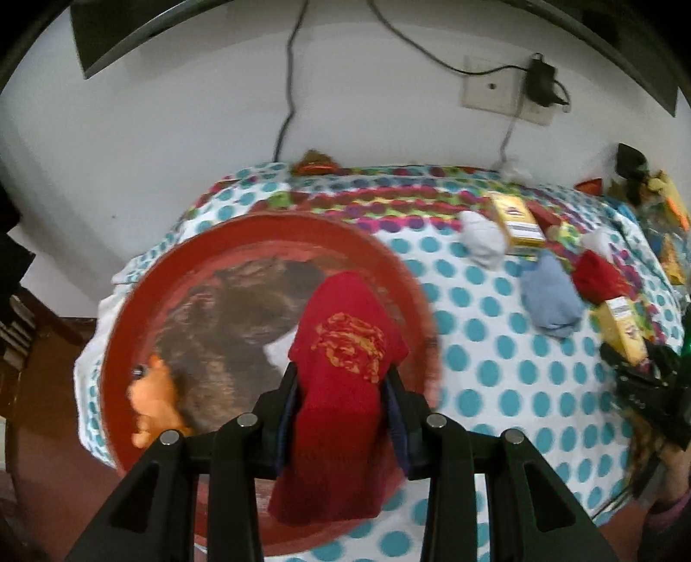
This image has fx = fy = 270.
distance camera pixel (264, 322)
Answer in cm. 24.7 cm
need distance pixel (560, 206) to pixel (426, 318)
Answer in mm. 380 mm
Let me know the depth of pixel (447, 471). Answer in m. 0.054 m
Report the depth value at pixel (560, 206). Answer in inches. 12.6 in
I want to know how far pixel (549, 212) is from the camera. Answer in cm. 26.9 cm
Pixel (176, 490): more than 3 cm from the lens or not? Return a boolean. True
